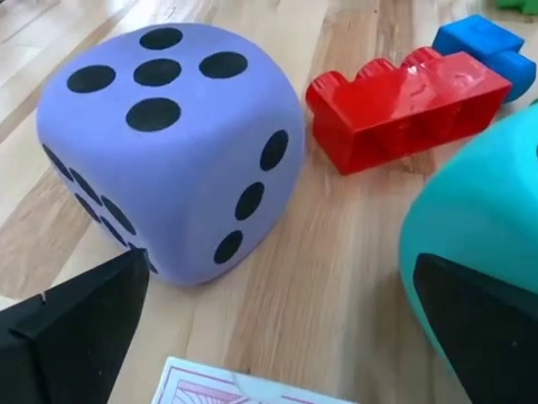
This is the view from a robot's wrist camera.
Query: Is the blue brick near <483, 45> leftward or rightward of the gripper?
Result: Right
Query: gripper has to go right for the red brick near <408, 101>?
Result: Yes
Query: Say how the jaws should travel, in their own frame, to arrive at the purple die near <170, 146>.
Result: Left by 3.3 cm / up by 3.4 cm / forward by 0.8 cm
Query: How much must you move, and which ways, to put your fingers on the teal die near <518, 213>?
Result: Right by 5.5 cm / up by 2.2 cm / back by 1.4 cm
